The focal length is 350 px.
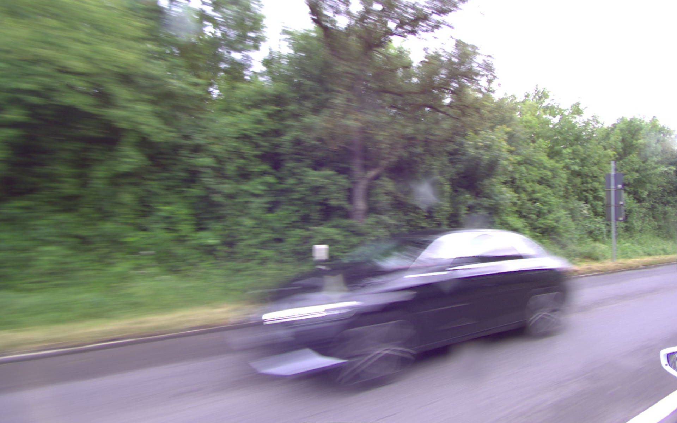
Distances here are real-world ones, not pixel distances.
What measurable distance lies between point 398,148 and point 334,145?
2.10 metres

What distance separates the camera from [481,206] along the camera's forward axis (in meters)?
13.9

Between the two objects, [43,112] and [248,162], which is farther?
[248,162]

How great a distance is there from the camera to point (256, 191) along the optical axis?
9618 mm

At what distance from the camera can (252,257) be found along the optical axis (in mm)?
8888

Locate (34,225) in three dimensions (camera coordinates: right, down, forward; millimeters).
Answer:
(-6368, 219, 7202)

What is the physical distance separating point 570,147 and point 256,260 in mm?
19278

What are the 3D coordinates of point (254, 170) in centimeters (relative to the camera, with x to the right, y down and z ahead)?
(-245, -118, 981)

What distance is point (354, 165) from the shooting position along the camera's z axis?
9959mm

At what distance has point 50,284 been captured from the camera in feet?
21.8

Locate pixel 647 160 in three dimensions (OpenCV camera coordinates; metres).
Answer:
(20.16, -3.37, 22.85)

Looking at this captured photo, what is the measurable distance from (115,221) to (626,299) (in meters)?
11.0

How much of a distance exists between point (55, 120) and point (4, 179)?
1910mm

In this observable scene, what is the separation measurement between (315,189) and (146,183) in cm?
437

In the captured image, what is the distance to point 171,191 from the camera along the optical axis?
9055mm

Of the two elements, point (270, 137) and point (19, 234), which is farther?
point (270, 137)

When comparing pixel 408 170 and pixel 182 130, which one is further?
pixel 408 170

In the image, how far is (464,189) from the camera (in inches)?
577

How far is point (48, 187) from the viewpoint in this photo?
297 inches

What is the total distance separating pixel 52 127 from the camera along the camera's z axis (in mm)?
7897

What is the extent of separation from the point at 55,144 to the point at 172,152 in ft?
7.93

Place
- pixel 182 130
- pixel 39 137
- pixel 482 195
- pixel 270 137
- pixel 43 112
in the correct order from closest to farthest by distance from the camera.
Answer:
pixel 43 112 < pixel 39 137 < pixel 182 130 < pixel 270 137 < pixel 482 195

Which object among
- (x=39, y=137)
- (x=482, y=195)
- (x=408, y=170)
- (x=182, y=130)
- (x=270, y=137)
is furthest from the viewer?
(x=482, y=195)
